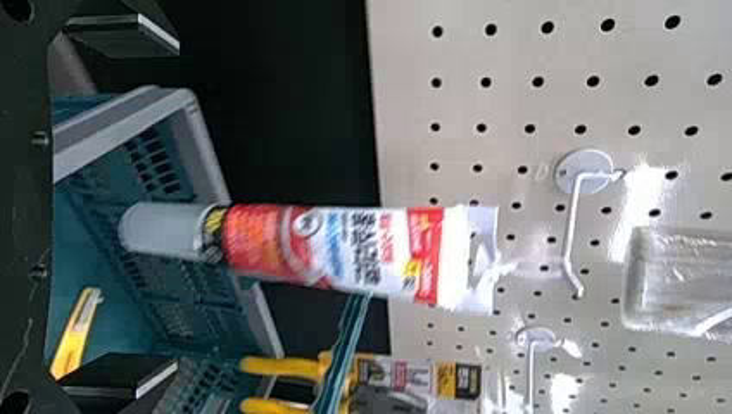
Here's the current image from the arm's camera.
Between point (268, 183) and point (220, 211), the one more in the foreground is point (220, 211).
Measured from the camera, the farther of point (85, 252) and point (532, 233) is point (85, 252).
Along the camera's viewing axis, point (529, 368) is 33.4 cm out.
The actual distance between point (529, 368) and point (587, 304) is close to 8.1 cm.
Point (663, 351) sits 31.4 cm from the camera.
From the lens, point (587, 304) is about 30.2 cm away.
